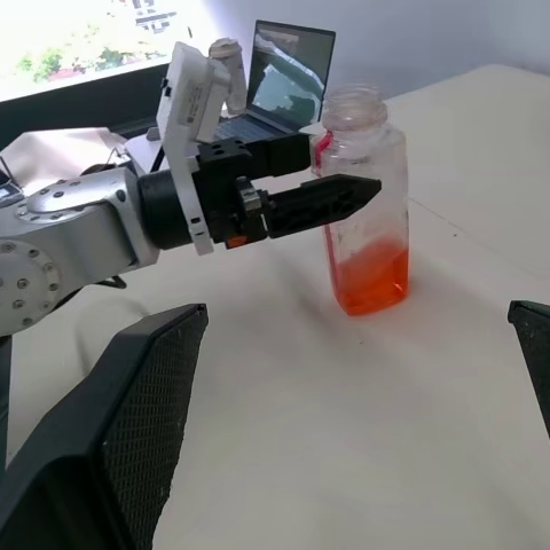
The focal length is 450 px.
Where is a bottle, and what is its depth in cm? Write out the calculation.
Pixel: (367, 243)
Edge pixels: (354, 86), (370, 311)
Span in the image = √((370 − 354)² + (311 − 86)²) = 226 px
Real span ≈ 16.1 cm
Distance from the camera = focal length × real span / span in the image = 450 × 16.1 / 226 = 32.1 cm
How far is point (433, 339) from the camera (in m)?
0.32
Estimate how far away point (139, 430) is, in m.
0.07
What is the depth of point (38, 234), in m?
0.24
